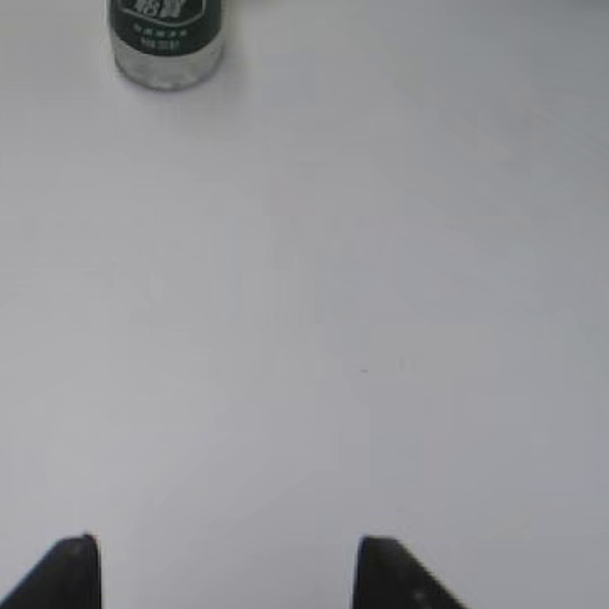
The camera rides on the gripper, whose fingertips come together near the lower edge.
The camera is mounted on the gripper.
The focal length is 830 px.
Prompt: Is the gripper currently to the right of the bottle, so that it must move left? Yes or no?
Response: Yes.

Prompt: Would moving the gripper 19 cm in its pointing direction leave it still before the bottle? Yes or no?
Response: Yes.

Prompt: How far do you have to raise or lower the gripper, in its own frame, to point straight at the bottle?
Response: 7.9 cm up in the wrist view.

